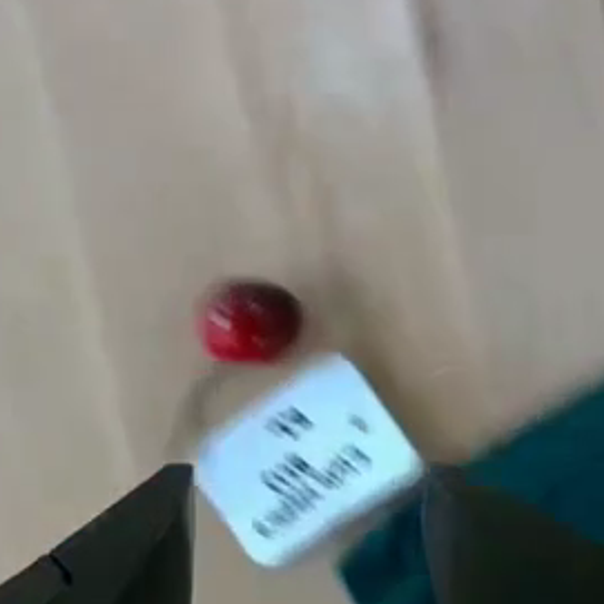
Given the small red fruit at pixel x=248, y=324 and the white tag, the object that is smaller in reality is the small red fruit.
The vertical direction in the picture that takes the white tag to the small red fruit at pixel x=248, y=324 is up.
